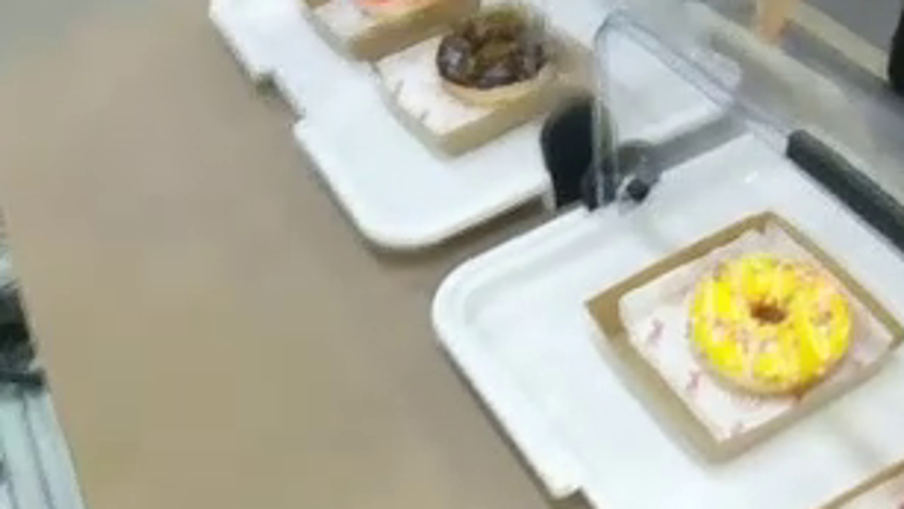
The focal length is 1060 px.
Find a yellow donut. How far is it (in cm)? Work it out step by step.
Pixel: (767, 313)
Edge pixels: (690, 326), (849, 326)
Size in the image = 849 - 690 = 159 px
Physical size ≈ 9.2 cm
Distance = focal length * physical size / size in the image = 1060 * 9.2 / 159 = 61.3 cm
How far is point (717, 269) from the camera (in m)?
0.61
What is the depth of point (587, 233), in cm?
67.2
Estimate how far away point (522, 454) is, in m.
0.60
